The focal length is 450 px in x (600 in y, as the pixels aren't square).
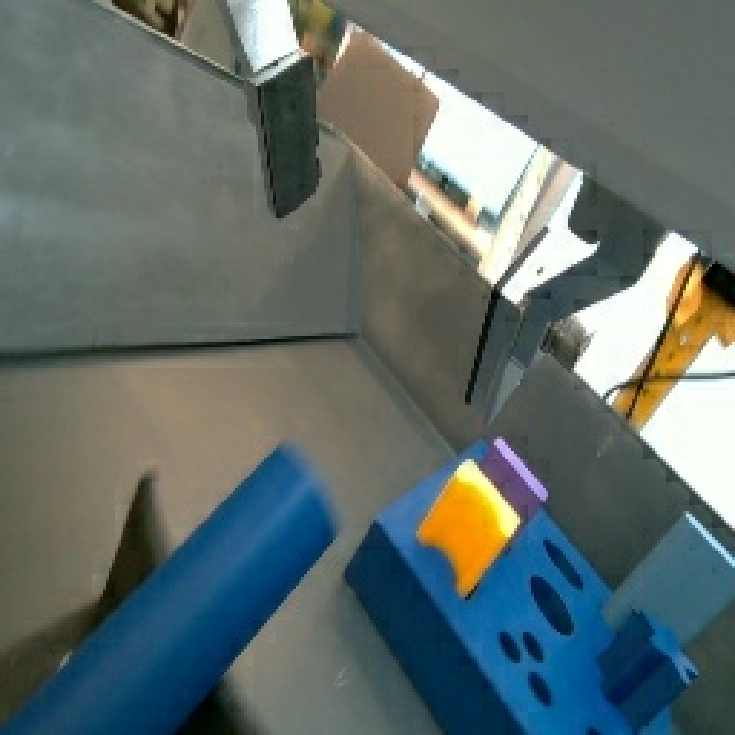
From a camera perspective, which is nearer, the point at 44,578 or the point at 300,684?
the point at 44,578

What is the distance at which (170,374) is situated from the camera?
371mm

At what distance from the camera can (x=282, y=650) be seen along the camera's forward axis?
0.27 meters

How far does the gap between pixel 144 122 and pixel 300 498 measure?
325mm

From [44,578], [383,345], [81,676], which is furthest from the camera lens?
[383,345]

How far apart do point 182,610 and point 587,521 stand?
1.541ft

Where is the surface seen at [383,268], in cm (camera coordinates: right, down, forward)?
(3.3, -10.3, 62.1)

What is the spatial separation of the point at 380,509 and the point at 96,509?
0.761ft

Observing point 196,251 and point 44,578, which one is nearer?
point 44,578

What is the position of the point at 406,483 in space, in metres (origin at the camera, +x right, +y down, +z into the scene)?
(0.048, 0.090, 0.462)

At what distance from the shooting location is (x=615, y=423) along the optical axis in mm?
493

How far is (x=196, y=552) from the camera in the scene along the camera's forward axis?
166mm

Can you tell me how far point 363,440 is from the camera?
0.47 m

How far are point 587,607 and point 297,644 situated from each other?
27.2 centimetres

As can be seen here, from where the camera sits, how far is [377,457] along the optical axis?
463mm

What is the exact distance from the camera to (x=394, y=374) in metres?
0.60

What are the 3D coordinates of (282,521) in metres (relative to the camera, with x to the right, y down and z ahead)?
(-0.030, 0.045, 0.174)

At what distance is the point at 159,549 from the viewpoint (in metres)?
0.20

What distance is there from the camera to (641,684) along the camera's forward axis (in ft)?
1.05

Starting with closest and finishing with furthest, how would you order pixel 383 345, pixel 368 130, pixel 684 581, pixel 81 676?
pixel 81 676, pixel 684 581, pixel 383 345, pixel 368 130

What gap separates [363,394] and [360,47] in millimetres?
1487

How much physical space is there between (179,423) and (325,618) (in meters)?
0.15

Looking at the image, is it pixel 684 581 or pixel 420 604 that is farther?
pixel 684 581
